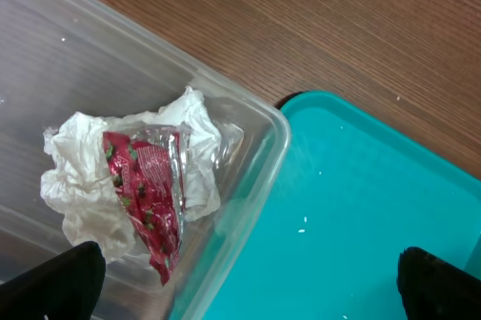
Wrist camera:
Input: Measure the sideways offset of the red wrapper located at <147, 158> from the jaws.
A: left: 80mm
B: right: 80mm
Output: A
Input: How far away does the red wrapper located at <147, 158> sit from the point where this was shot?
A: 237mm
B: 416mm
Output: A
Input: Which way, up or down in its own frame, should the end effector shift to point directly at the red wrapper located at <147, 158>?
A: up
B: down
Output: B
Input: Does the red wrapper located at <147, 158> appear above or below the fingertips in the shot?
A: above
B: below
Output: A
